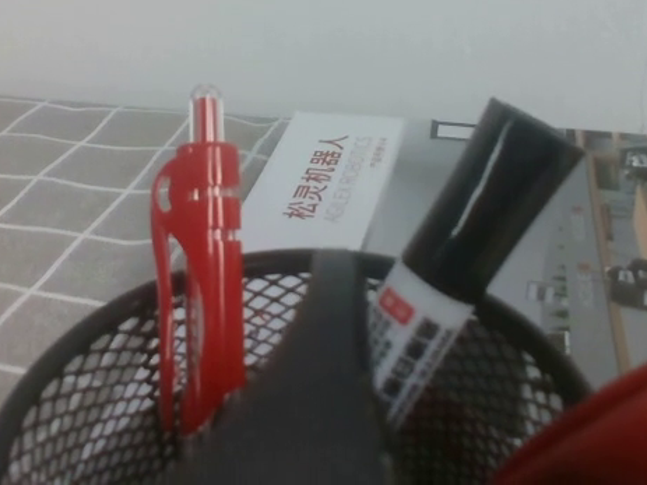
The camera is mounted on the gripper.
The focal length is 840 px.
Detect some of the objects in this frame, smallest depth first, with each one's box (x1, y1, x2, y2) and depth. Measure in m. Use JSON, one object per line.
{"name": "black and white marker", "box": [370, 99, 583, 428], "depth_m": 0.131}
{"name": "red pen", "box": [151, 85, 246, 435], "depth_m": 0.152}

